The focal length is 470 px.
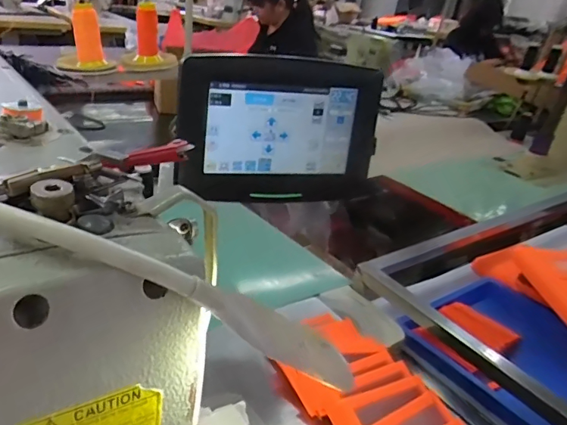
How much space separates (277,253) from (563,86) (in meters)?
1.596

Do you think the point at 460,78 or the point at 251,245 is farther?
the point at 460,78

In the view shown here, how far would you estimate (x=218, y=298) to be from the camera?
0.623 feet

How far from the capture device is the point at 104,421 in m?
0.186

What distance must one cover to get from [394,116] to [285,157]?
1550mm

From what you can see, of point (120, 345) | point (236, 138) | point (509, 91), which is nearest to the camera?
point (120, 345)

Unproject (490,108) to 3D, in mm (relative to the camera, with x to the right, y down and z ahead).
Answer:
(851, -444, 2206)

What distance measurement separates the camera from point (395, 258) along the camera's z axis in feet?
4.393

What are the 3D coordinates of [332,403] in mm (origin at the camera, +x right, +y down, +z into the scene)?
(41, 173, 451)

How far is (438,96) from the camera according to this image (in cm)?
210.7

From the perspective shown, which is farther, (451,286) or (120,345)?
(451,286)

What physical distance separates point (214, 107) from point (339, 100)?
0.127m

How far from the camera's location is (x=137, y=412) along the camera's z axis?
0.197 metres

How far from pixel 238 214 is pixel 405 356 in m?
0.359

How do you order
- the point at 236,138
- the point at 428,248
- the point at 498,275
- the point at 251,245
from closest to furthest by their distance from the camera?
1. the point at 236,138
2. the point at 251,245
3. the point at 498,275
4. the point at 428,248

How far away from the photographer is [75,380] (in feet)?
0.562

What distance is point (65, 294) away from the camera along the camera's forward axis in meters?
0.161

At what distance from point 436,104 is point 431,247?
1.004 meters

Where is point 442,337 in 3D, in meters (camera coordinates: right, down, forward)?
(0.225, 0.183, 0.758)

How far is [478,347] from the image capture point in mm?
710

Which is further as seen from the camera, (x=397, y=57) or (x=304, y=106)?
(x=397, y=57)

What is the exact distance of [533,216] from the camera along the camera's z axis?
1322mm

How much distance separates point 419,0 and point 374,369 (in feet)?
8.290
